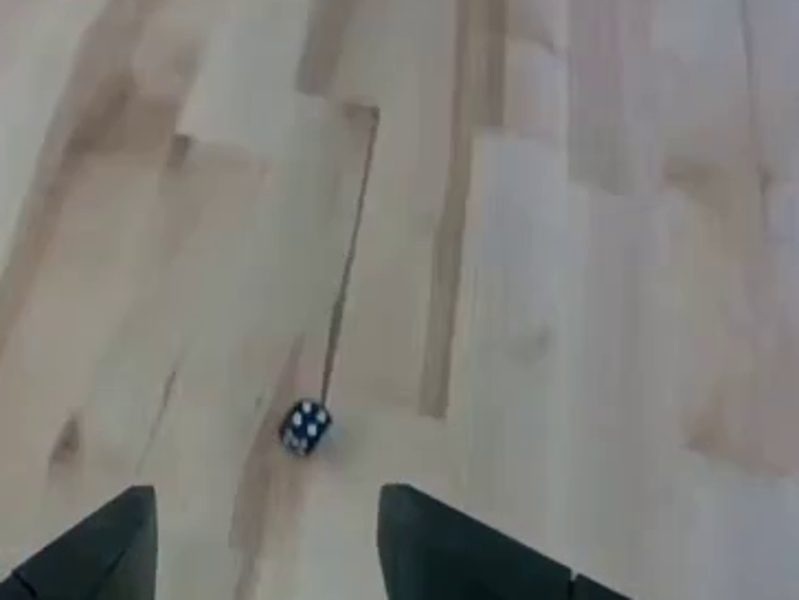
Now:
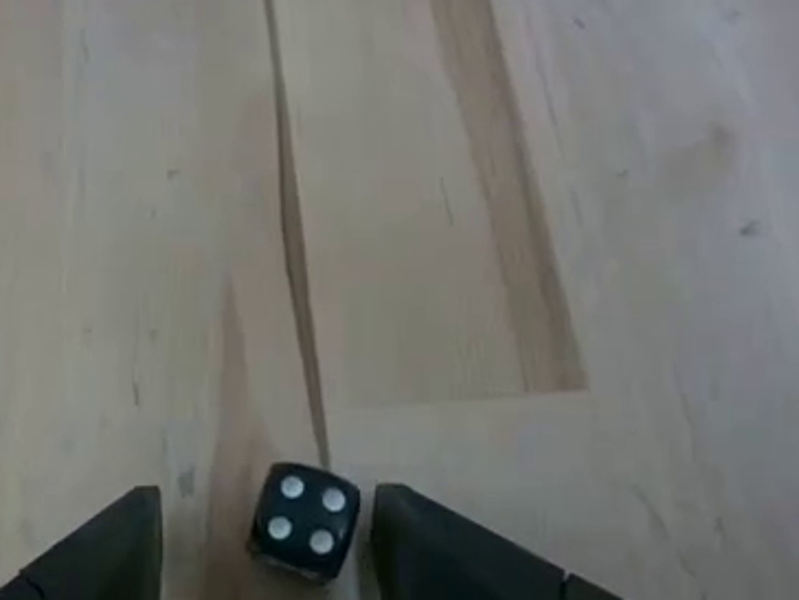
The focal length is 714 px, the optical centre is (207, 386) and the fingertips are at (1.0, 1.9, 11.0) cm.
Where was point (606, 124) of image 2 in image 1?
[496, 316]
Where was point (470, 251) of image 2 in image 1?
[415, 349]
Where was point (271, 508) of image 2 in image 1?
[295, 409]
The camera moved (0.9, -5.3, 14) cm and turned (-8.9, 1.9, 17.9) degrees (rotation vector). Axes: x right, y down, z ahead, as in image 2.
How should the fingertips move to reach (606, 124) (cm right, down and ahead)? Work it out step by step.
Match in image 1: (496, 316)
Lens distortion: small
With the camera's turn undone = (496, 316) rotated by (8.9, -1.9, -17.9) degrees = (426, 120)
Disparity in x = 426 - 606 = -180 px
Pixels from centre = 426 - 207 = 219 px
Depth = (focal length * move right - pixels from centre * move ahead) / disparity = (714 * 0.9 - 219 * 14) / (-180) = (642.6 - 3066) / (-180) = -2423.4 / (-180) = 13.5 cm
Right of the camera = (x - centre x) * depth / focal length = (606 - 207) * 13.5 / 714 = 7.5 cm
Down from the camera = (y - centre y) * depth / focal length = (124 - 386) * 13.5 / 714 = -5.0 cm
Offset = (right, down, depth) - fingertips = (7.5, -5.0, 13.5) - (1.0, 1.9, 11.0) = (6.5, -6.9, 2.5) cm
Is that point where the fingertips would close? no
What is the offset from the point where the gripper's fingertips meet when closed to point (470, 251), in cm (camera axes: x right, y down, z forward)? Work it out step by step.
Match in image 1: (415, 349)
Lens distortion: small
With the camera's turn undone = (415, 349) rotated by (8.9, -1.9, -17.9) degrees = (356, 178)
Disparity in x = 356 - 470 = -114 px
Pixels from centre = 356 - 207 = 149 px
Depth = (focal length * move right - pixels from centre * move ahead) / disparity = (714 * 0.9 - 149 * 14) / (-114) = (642.6 - 2086) / (-114) = -1443.4 / (-114) = 12.7 cm
Right of the camera = (x - centre x) * depth / focal length = (470 - 207) * 12.7 / 714 = 4.7 cm
Down from the camera = (y - centre y) * depth / focal length = (251 - 386) * 12.7 / 714 = -2.4 cm
Offset = (right, down, depth) - fingertips = (4.7, -2.4, 12.7) - (1.0, 1.9, 11.0) = (3.7, -4.3, 1.7) cm
Is that point where the fingertips would close? no
